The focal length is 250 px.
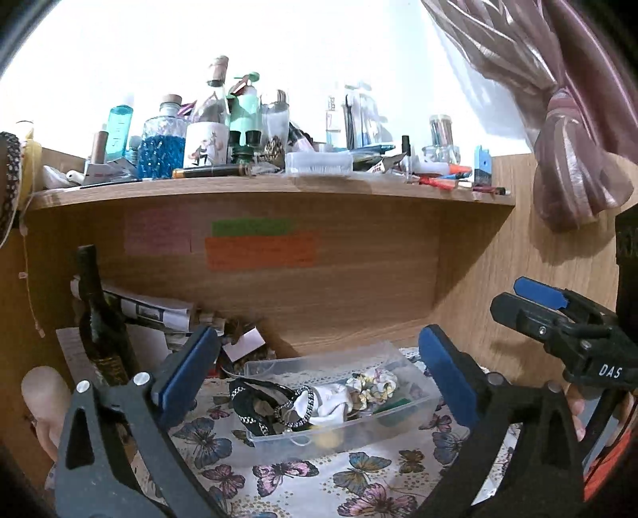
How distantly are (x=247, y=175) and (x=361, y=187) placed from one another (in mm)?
116

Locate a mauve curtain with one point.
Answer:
(575, 151)

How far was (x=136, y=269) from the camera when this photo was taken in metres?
0.376

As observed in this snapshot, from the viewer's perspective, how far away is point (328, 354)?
39.3 centimetres

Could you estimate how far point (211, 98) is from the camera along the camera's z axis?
0.743ft

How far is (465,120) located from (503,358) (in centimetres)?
55.0

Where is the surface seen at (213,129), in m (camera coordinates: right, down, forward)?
(-0.114, -0.138, 0.221)

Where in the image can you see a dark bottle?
(99, 322)

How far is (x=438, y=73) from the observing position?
485 millimetres

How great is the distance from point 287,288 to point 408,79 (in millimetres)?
590

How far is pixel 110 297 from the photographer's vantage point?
0.253 m

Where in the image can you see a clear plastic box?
(403,414)

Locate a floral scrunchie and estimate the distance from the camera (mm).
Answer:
(373, 385), 323 mm

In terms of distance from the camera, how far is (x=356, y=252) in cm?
50.0

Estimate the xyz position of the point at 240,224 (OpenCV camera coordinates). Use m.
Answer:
(-0.141, -0.060, 0.426)

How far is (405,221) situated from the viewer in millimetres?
518

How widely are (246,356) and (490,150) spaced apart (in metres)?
0.659

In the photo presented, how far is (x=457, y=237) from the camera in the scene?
1.625 feet

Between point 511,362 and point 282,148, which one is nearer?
point 282,148

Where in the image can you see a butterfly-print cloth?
(319,478)

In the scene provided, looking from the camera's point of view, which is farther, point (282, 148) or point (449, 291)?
point (449, 291)

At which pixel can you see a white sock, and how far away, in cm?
(331, 400), 27.4 cm

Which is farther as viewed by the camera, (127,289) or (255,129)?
(127,289)
